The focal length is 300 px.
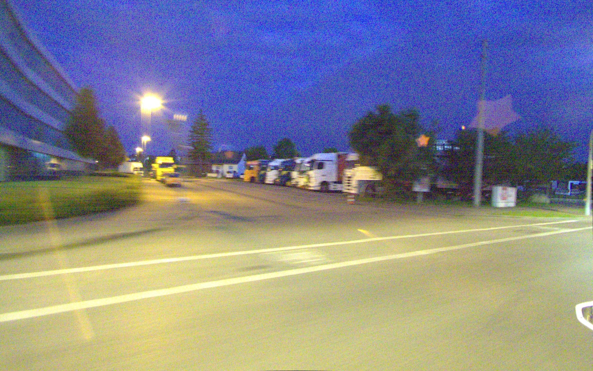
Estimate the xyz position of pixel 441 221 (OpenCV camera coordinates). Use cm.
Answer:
(600, 138, 1280)

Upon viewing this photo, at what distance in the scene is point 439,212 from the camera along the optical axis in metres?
16.6

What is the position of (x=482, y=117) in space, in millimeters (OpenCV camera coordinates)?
(12458, -4605, 20632)

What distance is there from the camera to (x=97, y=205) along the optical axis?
1015cm

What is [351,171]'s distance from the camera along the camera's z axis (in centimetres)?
2684

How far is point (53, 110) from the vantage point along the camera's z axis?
40.3m

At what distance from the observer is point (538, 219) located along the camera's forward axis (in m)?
14.6

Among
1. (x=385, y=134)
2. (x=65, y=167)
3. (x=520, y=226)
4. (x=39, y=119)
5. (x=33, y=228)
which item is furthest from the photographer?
(x=65, y=167)

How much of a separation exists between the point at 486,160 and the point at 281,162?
2496cm

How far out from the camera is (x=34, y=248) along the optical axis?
6039mm

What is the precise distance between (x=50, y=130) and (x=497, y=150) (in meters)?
50.0

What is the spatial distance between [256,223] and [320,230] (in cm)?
246

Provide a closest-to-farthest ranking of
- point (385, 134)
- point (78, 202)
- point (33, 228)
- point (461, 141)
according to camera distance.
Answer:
point (33, 228) → point (78, 202) → point (385, 134) → point (461, 141)

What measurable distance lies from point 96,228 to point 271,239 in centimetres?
472

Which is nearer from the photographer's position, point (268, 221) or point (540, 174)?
point (268, 221)

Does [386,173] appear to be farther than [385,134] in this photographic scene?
No

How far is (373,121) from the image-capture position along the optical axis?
21046 millimetres

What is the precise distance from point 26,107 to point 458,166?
42075 millimetres

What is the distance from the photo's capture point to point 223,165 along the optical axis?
258 ft

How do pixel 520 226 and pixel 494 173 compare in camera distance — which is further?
pixel 494 173

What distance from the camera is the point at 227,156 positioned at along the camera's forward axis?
7986cm

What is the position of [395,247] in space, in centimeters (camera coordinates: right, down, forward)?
(235, 140, 743)

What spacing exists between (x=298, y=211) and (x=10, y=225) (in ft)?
32.9
